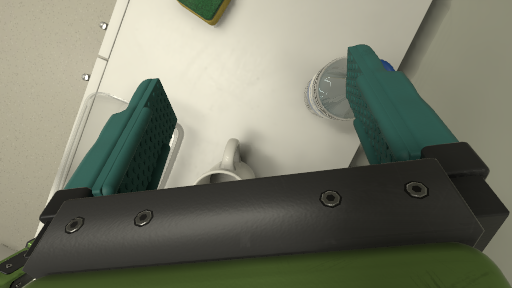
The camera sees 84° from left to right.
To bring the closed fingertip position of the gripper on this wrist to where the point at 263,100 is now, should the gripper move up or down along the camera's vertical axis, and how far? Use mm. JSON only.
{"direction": "up", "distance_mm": 35}

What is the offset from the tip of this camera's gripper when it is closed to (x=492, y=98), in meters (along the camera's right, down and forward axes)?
(0.186, -0.005, 0.072)

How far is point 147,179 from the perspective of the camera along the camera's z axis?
12.2 cm

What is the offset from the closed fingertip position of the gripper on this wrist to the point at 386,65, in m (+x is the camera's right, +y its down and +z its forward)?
(0.093, -0.025, 0.050)

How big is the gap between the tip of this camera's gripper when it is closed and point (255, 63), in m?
0.282

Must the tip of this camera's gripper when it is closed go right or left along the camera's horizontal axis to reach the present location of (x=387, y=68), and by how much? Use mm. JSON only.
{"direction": "right", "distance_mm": 94}

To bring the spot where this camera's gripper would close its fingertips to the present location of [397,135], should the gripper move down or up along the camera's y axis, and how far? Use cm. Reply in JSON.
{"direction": "down", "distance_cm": 2.8}

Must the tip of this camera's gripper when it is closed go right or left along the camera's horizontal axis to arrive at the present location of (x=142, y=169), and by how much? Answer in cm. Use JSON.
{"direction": "left", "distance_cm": 4.7}

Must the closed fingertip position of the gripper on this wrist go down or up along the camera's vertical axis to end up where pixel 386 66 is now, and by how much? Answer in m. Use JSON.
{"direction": "up", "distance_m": 0.024}

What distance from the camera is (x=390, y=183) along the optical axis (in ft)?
0.203

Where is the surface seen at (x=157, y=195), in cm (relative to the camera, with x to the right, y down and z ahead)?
(-2.5, 1.3, 7.1)

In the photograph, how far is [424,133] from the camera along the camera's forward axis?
84 mm

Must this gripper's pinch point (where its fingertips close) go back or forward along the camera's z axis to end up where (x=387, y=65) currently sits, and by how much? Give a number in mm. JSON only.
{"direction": "forward", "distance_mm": 50}

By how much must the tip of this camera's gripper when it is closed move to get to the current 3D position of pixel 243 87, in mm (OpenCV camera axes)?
(-18, -54, 273)

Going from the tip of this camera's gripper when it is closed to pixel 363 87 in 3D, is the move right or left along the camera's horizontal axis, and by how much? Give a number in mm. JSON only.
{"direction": "right", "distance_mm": 43}

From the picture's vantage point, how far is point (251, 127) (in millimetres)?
430

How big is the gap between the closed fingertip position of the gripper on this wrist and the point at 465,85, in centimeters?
22.8
